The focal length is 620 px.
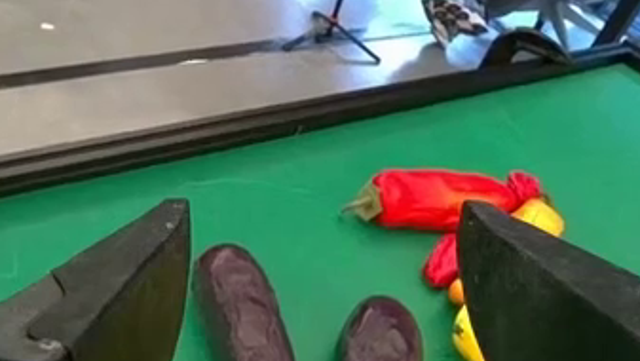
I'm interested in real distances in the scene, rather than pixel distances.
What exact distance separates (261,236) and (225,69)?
1.643 meters

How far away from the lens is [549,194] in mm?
508

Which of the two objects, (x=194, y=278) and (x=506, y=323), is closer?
(x=506, y=323)

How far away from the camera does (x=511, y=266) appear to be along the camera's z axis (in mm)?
88

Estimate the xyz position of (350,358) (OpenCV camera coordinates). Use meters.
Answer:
(0.013, 0.084, 0.303)

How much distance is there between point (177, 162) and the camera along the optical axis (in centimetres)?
40.3

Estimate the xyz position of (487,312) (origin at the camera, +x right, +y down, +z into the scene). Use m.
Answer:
(0.025, 0.019, 0.097)

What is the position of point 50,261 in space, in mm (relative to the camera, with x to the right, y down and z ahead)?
(-144, 43, 319)

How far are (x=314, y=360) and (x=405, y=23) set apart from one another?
2379 mm

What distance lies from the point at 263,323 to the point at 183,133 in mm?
164

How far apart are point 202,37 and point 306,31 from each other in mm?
424

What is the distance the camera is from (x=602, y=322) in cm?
6.9

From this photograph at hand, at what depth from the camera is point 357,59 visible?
2.234 m

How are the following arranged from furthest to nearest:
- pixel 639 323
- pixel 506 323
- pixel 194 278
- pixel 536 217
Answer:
1. pixel 536 217
2. pixel 194 278
3. pixel 506 323
4. pixel 639 323

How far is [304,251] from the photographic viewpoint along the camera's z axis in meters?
0.382

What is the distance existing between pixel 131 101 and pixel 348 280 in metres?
1.478

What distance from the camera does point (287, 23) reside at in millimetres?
2282

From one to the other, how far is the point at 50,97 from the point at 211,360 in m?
1.530

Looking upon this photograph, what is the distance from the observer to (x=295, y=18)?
7.660 feet

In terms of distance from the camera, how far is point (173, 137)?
40.2 cm

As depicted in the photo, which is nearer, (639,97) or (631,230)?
(631,230)

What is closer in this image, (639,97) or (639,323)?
(639,323)

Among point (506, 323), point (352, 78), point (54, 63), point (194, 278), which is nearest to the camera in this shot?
point (506, 323)
